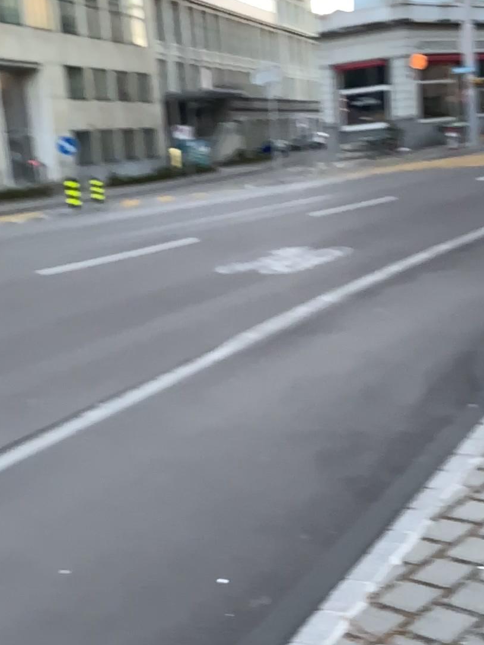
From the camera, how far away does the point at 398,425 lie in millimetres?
4727

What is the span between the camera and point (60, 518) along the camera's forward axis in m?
4.15

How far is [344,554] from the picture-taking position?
3.45m

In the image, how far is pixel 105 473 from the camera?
4.65m

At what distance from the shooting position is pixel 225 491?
13.7ft

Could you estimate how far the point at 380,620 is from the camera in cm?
295

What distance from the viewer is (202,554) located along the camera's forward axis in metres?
3.59
